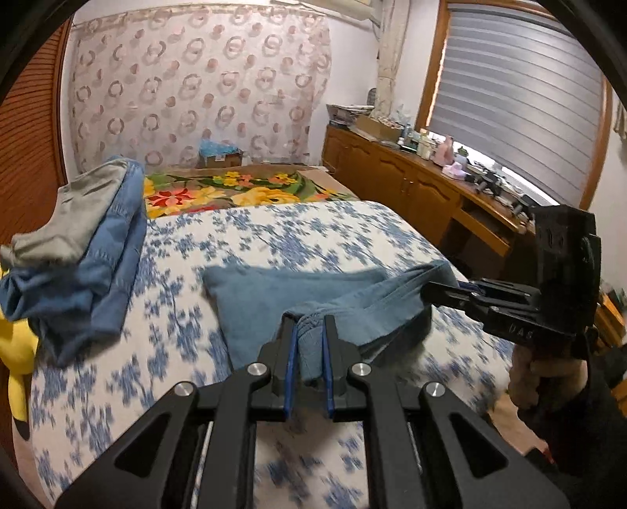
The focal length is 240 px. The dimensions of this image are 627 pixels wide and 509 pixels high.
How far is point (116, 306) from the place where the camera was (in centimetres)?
19.6

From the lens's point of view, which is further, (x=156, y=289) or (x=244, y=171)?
(x=244, y=171)

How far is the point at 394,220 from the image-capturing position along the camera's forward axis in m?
0.503

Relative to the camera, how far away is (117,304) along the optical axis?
0.197 m

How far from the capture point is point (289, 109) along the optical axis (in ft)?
5.897

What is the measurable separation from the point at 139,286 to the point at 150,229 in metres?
0.137

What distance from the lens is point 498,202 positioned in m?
1.112

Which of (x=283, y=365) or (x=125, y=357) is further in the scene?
(x=125, y=357)

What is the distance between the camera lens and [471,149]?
4.417 ft

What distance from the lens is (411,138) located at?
1.634 m

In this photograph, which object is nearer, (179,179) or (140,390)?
(140,390)

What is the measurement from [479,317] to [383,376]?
0.397 feet

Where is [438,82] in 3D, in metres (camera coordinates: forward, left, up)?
(1.353, -1.038, 1.459)

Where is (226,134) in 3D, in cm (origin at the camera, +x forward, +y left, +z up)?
(173.1, 71.2, 105.6)

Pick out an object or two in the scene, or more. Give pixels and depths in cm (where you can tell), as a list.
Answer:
- flowered bed (274, 231): 38.9 cm
- blue pants (274, 298)

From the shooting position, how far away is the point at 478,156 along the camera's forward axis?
131.3 centimetres

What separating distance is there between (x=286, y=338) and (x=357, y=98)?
2541 mm

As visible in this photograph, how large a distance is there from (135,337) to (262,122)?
6.712 feet
